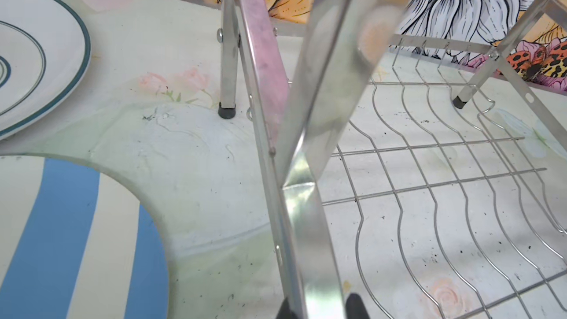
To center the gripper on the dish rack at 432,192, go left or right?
right

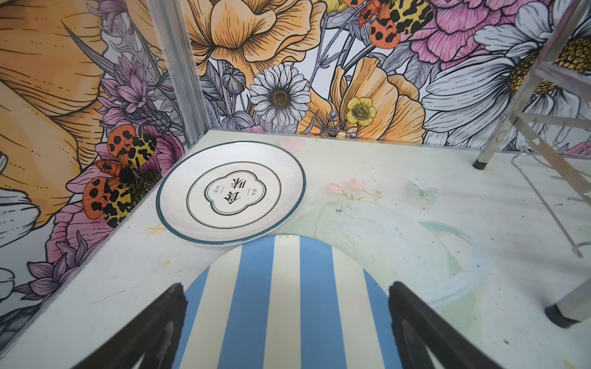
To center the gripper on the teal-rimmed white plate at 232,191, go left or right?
left

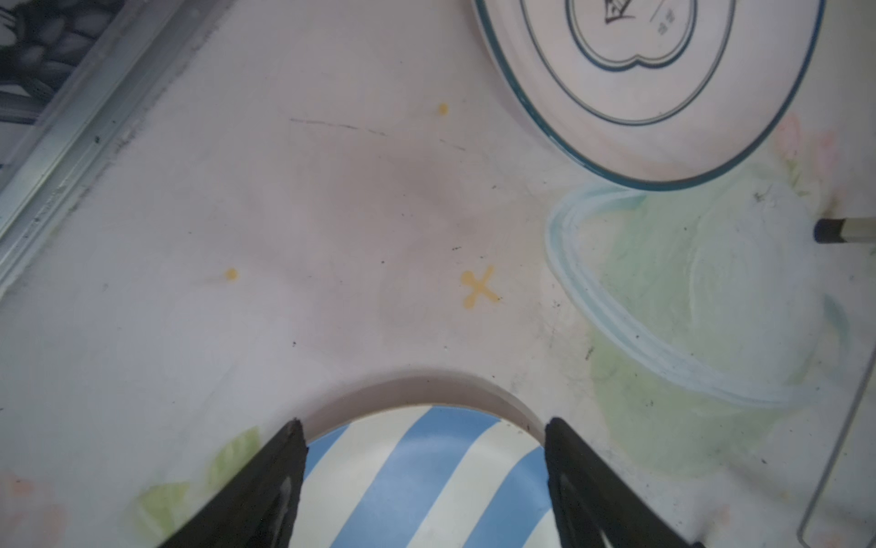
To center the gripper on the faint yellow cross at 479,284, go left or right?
right

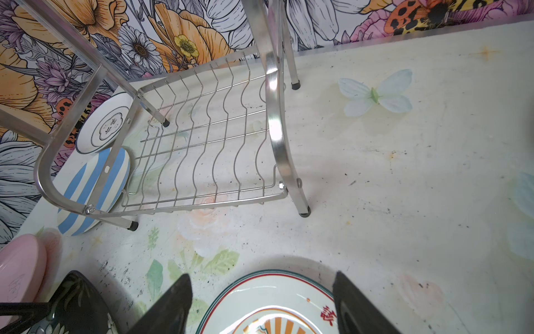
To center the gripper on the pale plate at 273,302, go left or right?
right

